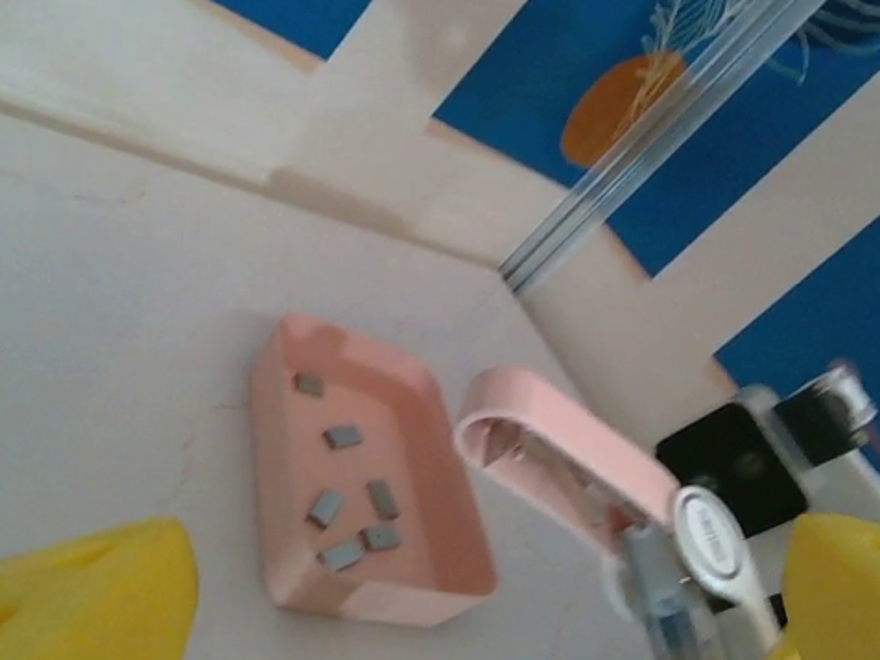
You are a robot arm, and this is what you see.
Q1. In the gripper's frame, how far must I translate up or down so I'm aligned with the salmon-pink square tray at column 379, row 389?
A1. Go 218 millimeters down.

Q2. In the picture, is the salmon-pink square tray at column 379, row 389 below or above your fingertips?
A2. The salmon-pink square tray at column 379, row 389 appears above the fingertips in the picture.

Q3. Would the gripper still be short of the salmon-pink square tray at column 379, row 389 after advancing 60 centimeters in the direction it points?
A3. no

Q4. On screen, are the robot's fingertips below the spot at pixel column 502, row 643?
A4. No.

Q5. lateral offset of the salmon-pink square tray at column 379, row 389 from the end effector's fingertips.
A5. I'd say 73 millimeters to the left.

